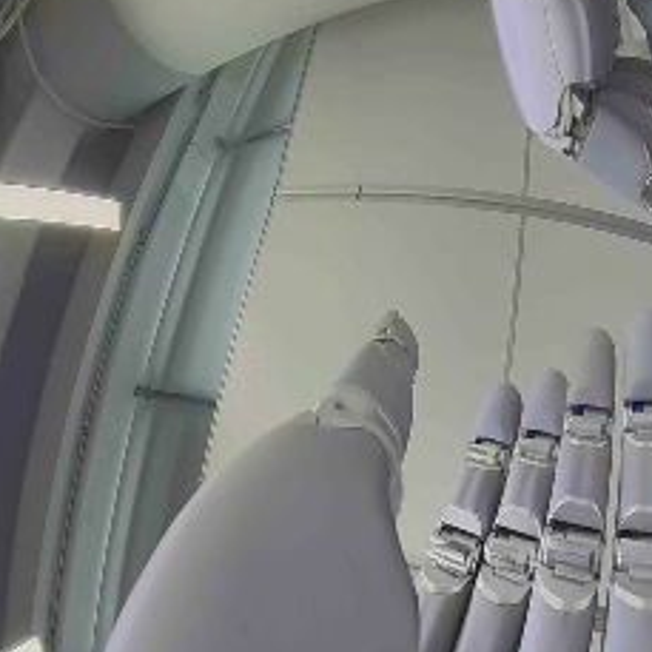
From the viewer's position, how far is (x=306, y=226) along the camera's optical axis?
3.915 feet

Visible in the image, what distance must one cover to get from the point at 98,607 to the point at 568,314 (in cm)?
213.9

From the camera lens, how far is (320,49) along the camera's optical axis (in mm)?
1424

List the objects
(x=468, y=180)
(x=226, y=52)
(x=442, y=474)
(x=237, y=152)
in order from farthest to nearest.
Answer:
1. (x=237, y=152)
2. (x=226, y=52)
3. (x=468, y=180)
4. (x=442, y=474)

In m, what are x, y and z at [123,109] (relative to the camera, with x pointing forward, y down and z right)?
(1.844, -0.950, -1.036)

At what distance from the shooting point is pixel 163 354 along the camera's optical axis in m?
1.890

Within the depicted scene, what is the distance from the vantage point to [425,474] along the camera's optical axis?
0.840 m

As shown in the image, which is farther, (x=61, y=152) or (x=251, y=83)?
(x=251, y=83)

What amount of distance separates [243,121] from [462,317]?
1.747 metres

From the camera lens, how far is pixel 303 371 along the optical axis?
106.1cm

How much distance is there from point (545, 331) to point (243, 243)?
4.625 feet

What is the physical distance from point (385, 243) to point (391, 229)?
37 millimetres

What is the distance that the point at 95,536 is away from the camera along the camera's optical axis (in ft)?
5.020

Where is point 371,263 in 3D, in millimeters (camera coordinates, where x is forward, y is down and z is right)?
(1057, -137, 120)

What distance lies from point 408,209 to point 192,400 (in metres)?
1.211

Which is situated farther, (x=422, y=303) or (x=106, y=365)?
(x=106, y=365)

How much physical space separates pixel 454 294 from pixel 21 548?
79.58 inches

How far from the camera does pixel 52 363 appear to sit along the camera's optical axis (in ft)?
5.358

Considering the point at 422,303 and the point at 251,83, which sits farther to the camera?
the point at 251,83

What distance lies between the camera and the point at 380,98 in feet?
3.996

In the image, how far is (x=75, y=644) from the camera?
4.398 feet

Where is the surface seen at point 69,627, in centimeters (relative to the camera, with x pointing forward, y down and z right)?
(133.0, 100.2, -123.1)

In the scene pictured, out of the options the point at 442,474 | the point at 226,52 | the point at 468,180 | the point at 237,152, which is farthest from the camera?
the point at 237,152
